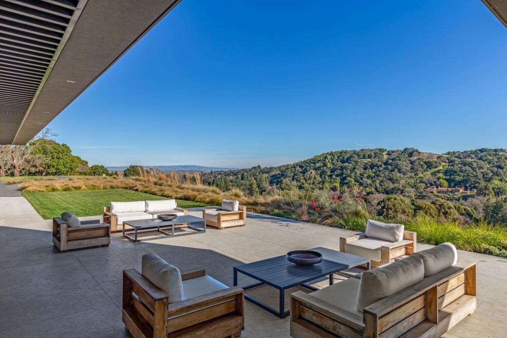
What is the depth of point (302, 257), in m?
3.203
